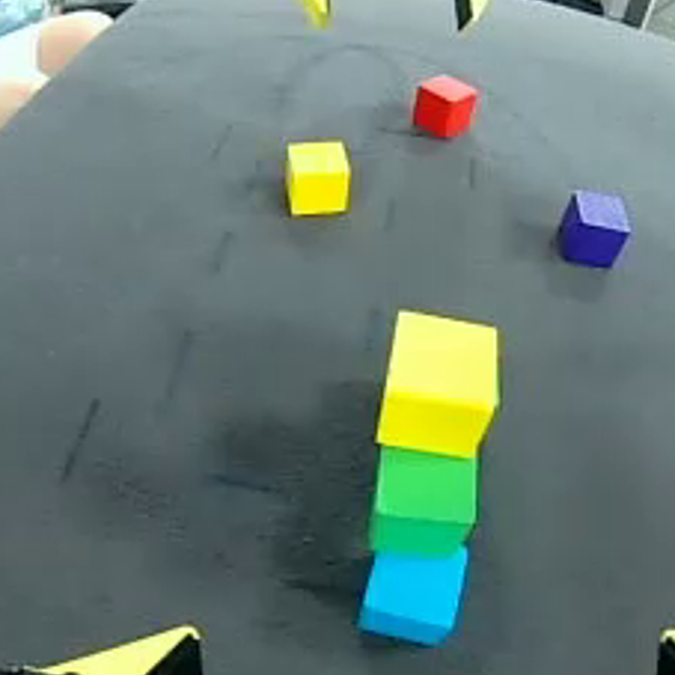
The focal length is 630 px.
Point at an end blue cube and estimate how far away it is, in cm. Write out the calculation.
Position in the image: (414, 593)
Edge pixels: (370, 581), (460, 599)
Apparent size = sqrt((460 - 370)**2 + (599 - 581)**2) = 92 px
Real size ~ 3.1 cm
Depth = focal length * real size / apparent size = 630 * 3.1 / 92 = 21.2 cm
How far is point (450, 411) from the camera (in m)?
0.176
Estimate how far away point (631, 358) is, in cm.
31.6
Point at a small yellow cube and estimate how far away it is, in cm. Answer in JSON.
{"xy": [316, 162], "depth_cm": 31.5}
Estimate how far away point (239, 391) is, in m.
0.265
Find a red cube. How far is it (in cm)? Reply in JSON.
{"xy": [447, 102], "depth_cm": 37.5}
